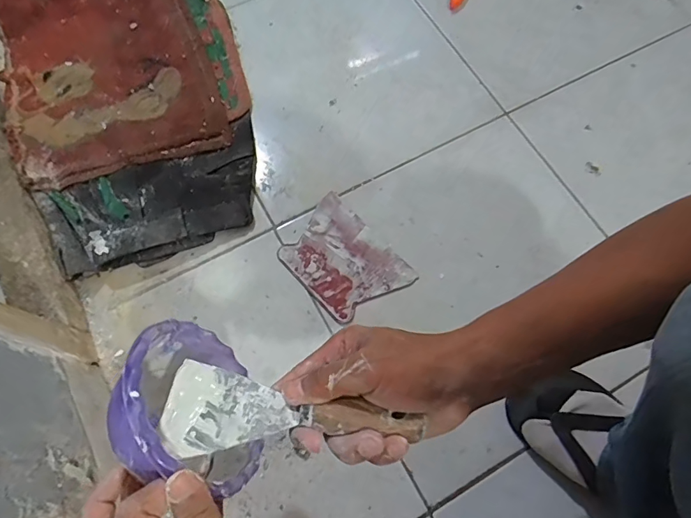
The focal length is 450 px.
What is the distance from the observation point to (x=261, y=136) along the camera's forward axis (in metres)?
0.68

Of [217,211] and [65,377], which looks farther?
[217,211]

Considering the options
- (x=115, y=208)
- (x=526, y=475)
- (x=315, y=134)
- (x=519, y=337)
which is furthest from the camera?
(x=315, y=134)

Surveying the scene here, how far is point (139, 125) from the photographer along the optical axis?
2.127 feet

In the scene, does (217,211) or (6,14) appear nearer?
(217,211)

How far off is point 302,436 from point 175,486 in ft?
0.26

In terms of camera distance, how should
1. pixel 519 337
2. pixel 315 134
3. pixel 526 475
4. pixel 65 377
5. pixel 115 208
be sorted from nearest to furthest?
pixel 519 337 < pixel 65 377 < pixel 526 475 < pixel 115 208 < pixel 315 134

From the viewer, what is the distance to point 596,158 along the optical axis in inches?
26.38

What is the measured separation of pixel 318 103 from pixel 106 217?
1.143 ft

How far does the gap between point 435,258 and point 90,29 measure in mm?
634

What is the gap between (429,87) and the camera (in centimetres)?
70.4

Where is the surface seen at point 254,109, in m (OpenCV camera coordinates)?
(-0.141, -0.230, 0.695)

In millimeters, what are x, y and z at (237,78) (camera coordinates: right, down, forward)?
(-169, -281, 705)

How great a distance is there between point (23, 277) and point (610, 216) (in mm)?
782

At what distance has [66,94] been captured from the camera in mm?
674

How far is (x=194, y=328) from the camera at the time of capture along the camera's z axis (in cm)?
36.2

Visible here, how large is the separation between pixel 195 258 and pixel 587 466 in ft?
1.76

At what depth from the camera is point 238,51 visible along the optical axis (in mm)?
722

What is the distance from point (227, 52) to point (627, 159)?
2.095ft

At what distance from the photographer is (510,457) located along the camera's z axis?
0.54 metres

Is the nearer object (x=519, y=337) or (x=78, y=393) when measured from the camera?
(x=519, y=337)

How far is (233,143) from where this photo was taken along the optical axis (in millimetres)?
662

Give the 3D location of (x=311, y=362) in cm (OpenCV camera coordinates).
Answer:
(-2.3, 7.1, 31.3)
